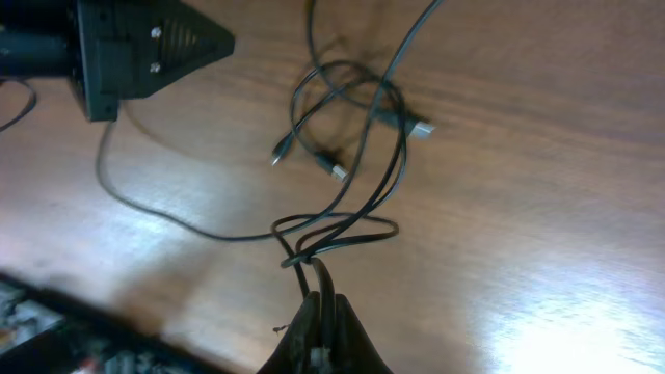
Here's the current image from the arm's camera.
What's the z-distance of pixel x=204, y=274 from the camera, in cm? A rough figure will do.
About 37 cm from the camera.
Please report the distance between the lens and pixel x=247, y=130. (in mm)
Maybe 315 mm.
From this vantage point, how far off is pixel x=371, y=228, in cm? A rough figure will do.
Somewhere near 29 cm.
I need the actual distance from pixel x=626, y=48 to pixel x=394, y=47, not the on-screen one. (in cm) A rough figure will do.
Looks like 15 cm.
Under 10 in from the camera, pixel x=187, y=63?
yes
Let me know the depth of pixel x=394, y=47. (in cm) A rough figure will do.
It's about 26 cm away.
